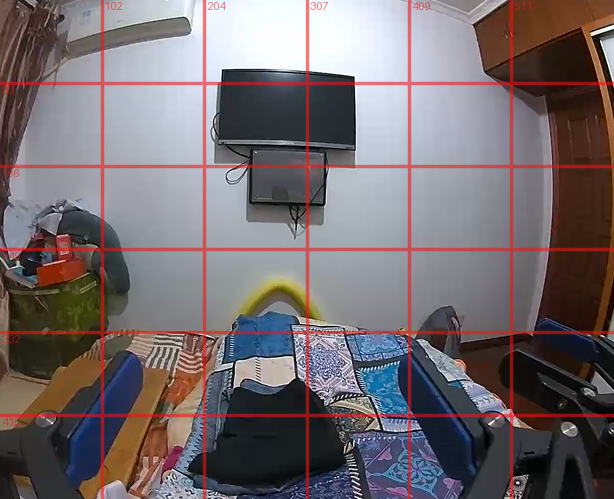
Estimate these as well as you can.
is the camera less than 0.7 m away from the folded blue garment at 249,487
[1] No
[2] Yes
2

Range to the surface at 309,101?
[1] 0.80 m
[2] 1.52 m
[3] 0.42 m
2

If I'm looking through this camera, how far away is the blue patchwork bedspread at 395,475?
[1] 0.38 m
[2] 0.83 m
1

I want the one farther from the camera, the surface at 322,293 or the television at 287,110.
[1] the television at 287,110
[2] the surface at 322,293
2

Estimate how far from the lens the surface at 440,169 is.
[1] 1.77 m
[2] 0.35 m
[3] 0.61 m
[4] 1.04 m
1

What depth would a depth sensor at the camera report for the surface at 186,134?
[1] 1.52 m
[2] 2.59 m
1

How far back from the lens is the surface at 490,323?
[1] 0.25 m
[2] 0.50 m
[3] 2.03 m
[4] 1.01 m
3

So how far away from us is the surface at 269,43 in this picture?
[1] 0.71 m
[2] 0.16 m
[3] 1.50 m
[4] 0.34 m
3

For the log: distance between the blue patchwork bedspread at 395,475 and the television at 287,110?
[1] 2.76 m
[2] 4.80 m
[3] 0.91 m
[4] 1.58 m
4

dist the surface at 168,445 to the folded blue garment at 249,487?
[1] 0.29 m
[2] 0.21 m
2

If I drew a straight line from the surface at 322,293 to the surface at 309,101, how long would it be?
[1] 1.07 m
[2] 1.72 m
1

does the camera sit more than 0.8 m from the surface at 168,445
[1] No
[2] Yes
1

